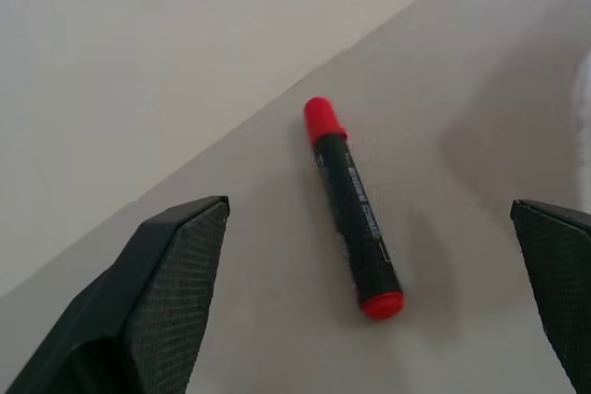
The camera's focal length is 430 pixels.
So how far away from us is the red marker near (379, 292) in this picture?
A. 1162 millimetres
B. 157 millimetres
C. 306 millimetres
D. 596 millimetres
B. 157 millimetres
